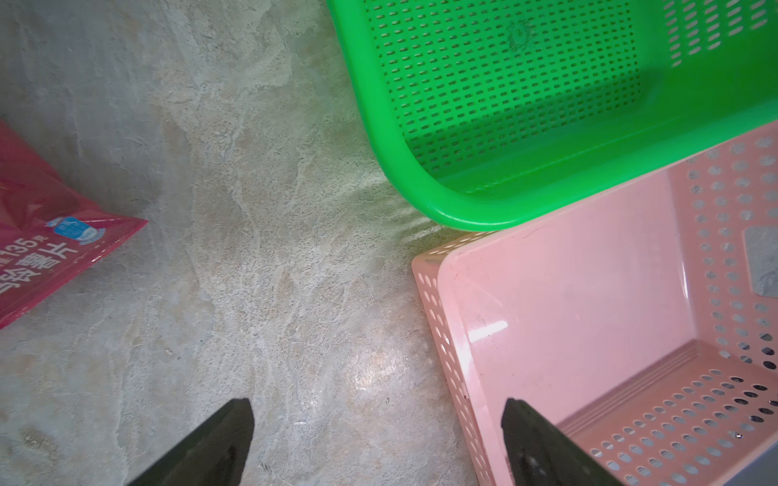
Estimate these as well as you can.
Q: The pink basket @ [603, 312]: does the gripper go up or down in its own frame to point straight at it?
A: Down.
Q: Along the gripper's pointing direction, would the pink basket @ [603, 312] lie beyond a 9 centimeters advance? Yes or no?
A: Yes.
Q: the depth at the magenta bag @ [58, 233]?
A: 13.5 centimeters.
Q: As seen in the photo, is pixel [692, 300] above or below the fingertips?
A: Above.
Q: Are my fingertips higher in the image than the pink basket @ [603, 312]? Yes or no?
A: No.
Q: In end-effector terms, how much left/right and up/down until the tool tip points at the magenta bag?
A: Left: 16.0 centimeters; up: 3.5 centimeters.
